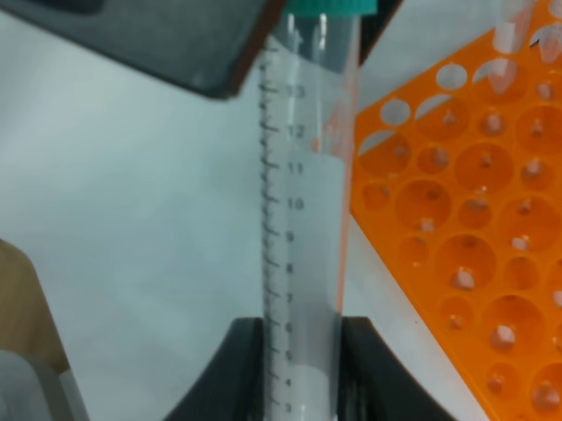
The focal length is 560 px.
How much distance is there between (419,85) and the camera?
0.323 m

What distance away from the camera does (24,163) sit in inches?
16.57

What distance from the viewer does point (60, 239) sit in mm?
390

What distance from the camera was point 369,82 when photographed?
0.358 m

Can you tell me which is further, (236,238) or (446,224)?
(236,238)

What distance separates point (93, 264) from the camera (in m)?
0.376

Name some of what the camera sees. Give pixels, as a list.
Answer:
- tube [301, 224]

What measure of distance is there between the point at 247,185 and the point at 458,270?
0.141 metres

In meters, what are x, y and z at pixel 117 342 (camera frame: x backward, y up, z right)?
(-0.354, -0.083, -0.102)

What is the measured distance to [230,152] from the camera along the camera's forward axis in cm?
37.1

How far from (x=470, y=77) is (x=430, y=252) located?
10.1 cm

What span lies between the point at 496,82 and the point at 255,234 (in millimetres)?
163

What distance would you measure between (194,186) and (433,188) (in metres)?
0.154

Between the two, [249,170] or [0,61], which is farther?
[0,61]

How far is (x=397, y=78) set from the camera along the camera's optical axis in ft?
1.159

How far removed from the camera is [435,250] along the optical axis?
295 millimetres

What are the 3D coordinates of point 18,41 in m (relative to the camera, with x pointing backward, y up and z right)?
(-0.460, 0.136, -0.211)

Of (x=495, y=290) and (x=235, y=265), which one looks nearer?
(x=495, y=290)
